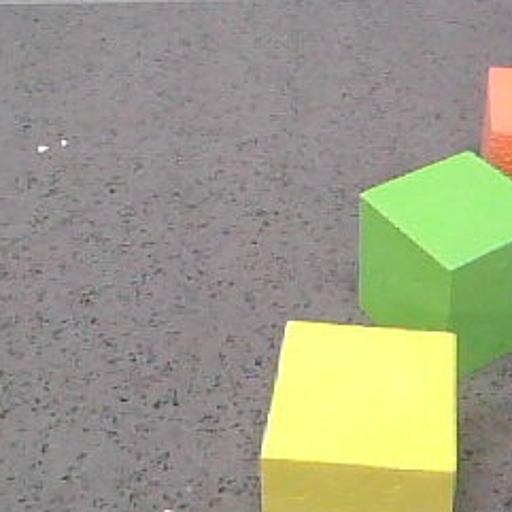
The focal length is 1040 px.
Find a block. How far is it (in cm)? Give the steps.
Location: (362, 428)
Edge pixels: (261, 450), (456, 465)
Apparent size = √((456 − 261)² + (465 − 450)²) = 196 px
Real size ≈ 5.9 cm
Depth = focal length × real size / apparent size = 1040 × 5.9 / 196 = 31.3 cm
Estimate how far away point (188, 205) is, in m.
0.528
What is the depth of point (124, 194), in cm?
53.6
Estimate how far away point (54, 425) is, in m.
0.406
